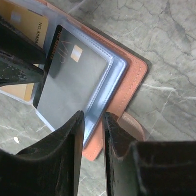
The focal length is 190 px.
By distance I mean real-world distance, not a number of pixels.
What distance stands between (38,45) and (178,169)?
15.3 centimetres

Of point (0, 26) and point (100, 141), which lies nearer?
point (0, 26)

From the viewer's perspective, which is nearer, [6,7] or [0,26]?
[0,26]

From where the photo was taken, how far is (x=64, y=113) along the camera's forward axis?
0.561 ft

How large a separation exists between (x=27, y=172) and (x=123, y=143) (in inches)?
1.85

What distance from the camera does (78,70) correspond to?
0.488 feet

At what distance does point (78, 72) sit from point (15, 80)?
0.05 metres

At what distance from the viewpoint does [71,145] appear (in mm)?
90

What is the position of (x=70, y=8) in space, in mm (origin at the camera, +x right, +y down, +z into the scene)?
(-22, -70, 148)

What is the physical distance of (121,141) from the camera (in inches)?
3.35

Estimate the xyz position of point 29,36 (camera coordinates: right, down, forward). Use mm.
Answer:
(-57, -51, 159)

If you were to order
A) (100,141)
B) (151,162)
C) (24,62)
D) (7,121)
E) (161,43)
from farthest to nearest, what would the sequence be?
1. (7,121)
2. (100,141)
3. (24,62)
4. (161,43)
5. (151,162)

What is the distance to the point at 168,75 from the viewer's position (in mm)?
122

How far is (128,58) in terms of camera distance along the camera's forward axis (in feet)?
0.43

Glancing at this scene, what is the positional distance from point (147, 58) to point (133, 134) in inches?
2.32

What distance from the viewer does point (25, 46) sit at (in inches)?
5.73

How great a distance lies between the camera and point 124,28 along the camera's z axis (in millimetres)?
129

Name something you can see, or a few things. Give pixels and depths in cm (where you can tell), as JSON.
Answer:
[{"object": "stitched tan card holder", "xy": [130, 78], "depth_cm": 13.5}, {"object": "clear sleeve", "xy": [117, 71]}]
